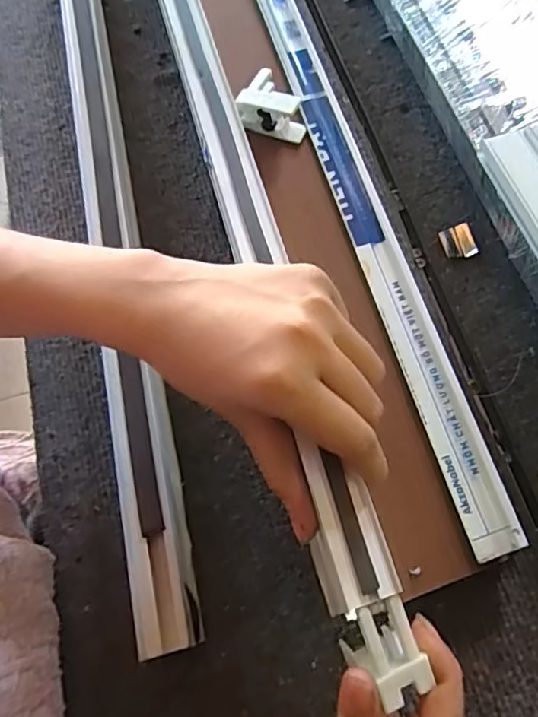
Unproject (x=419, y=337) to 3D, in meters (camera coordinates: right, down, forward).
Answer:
(0.084, -0.012, 0.313)

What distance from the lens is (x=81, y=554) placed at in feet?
1.110

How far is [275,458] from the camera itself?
25.0 centimetres

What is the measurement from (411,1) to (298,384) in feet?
1.037

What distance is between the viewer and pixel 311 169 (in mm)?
368

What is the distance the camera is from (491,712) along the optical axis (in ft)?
0.897

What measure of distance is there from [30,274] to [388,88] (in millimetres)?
286

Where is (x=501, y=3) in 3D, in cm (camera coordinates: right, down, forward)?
(15.7, -24.1, 36.2)

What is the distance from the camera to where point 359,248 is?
1.108 ft

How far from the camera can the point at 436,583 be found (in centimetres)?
27.6

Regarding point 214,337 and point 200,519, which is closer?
point 214,337

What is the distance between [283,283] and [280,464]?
0.248 ft

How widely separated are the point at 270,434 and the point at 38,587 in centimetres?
13.3

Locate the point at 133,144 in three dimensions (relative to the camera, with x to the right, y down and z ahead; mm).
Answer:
(-97, -159, 432)

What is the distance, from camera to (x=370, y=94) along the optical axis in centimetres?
41.2

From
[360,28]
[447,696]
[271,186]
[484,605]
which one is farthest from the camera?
[360,28]

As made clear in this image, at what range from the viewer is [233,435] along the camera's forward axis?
0.343 meters

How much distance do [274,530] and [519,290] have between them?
200 mm

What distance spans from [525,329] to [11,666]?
0.987ft

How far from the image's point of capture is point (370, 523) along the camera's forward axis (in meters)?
0.236

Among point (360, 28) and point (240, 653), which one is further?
point (360, 28)

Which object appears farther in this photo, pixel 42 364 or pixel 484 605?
pixel 42 364

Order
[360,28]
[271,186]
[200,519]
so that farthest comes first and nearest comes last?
[360,28], [271,186], [200,519]
